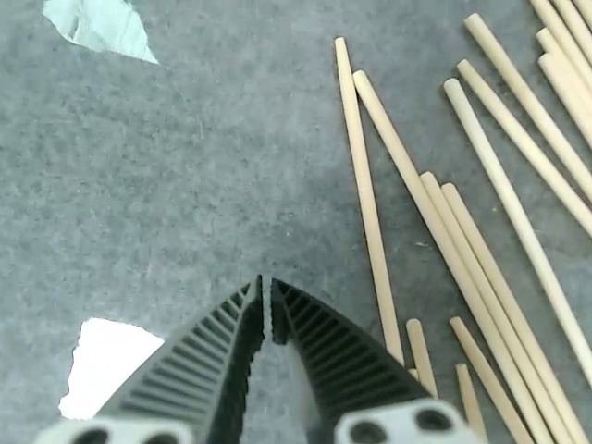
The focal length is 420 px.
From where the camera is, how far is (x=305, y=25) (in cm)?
16.9

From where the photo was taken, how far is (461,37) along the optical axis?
0.568ft

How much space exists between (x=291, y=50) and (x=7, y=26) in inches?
4.37

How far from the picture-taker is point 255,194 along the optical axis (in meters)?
0.166

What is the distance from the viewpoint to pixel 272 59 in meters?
0.167

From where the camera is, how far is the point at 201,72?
16.6 centimetres

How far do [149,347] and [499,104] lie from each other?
169 mm

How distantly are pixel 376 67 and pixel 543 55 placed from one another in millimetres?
72

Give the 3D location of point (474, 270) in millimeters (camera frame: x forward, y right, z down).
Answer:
(168, 72, 19)

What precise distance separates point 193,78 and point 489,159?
4.88 inches

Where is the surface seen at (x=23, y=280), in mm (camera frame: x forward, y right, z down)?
(159, -103, 22)

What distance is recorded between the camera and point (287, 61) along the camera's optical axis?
16.8 cm

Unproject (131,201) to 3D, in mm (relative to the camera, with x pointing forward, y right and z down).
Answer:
(163, -63, -8)

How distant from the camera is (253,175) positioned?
0.166 metres

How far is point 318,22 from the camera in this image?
169 millimetres

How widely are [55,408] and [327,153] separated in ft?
0.473

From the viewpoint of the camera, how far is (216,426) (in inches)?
2.93

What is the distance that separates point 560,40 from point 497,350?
0.130 metres
